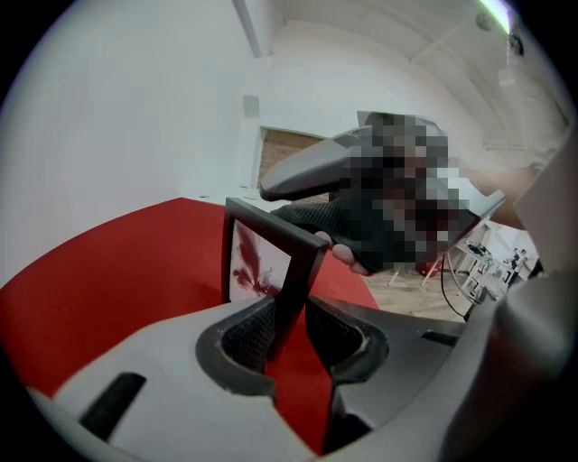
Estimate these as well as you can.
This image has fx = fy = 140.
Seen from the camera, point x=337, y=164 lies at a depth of 92 millimeters.
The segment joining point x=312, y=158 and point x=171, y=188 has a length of 754 millimeters.
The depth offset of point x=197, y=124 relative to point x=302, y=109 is -559 millimeters.
